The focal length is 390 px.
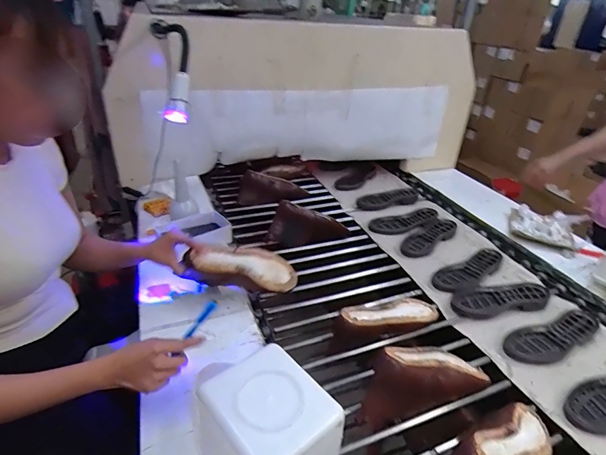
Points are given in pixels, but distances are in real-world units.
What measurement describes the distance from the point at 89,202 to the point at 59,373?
141.7 cm

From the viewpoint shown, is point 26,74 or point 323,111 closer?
point 26,74

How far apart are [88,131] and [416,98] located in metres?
1.443

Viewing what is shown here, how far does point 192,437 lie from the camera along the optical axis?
1.965 feet

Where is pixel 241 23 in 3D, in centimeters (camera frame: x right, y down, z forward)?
(-17.2, -56.8, 107.3)

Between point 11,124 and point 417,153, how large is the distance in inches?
58.25

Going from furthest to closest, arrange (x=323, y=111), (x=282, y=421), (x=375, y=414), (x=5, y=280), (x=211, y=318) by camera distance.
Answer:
(x=323, y=111) > (x=211, y=318) > (x=375, y=414) > (x=5, y=280) > (x=282, y=421)

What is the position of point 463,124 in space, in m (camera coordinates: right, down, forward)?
(0.701, -0.450, 1.686)

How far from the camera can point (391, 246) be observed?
3.945ft

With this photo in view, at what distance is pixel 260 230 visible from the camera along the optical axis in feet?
4.070

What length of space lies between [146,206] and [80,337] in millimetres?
446

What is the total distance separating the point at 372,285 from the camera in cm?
103.0

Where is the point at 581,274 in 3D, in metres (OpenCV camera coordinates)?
(0.760, 0.129, 1.053)

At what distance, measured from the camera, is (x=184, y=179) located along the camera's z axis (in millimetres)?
1260

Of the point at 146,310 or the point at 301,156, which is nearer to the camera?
the point at 146,310

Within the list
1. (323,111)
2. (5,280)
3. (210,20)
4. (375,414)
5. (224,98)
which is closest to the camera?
(5,280)

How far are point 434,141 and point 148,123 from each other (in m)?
1.174

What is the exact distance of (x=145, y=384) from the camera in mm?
584

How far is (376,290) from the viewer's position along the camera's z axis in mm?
1012

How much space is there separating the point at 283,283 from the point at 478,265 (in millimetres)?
589

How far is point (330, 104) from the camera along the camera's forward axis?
1395 millimetres

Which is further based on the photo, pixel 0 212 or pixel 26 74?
pixel 0 212

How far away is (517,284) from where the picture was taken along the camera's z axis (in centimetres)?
101.7
